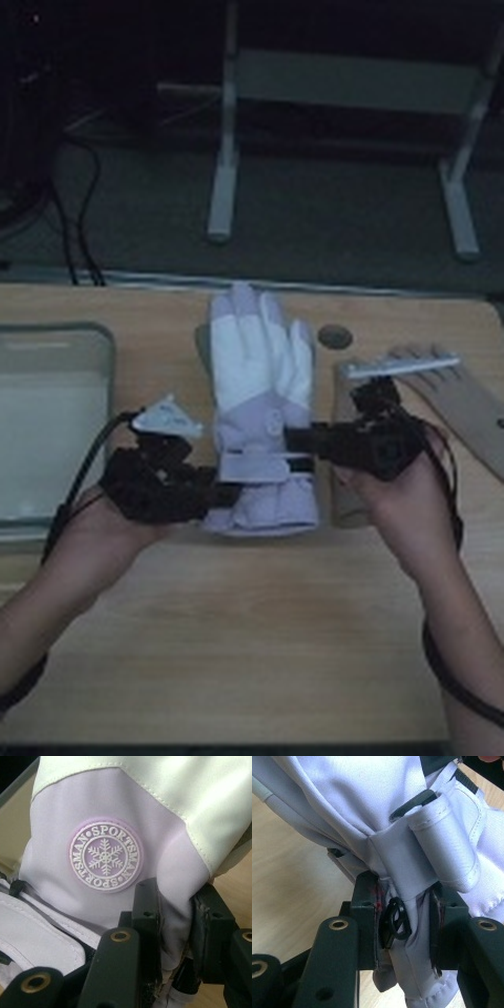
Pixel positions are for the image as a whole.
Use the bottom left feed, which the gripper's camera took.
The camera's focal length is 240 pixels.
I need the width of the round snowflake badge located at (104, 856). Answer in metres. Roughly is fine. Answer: It measures about 0.03 m.
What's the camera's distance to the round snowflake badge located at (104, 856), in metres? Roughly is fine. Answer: Approximately 0.09 m.
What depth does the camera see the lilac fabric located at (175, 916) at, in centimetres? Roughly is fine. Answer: About 10 cm.
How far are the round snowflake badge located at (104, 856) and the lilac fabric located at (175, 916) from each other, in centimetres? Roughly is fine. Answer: 4 cm
